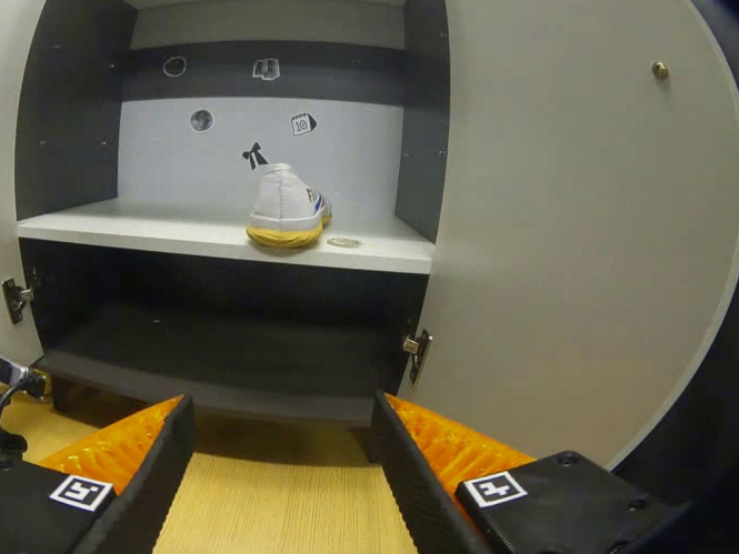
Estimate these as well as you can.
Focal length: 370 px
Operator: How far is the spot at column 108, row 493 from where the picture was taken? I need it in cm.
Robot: 5.4 cm.
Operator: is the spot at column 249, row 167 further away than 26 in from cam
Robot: No.
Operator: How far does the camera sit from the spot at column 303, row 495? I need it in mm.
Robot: 349 mm.
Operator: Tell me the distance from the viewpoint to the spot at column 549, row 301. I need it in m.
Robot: 0.179 m.
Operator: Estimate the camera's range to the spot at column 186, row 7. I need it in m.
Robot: 0.386 m.
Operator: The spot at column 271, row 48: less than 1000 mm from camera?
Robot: Yes.
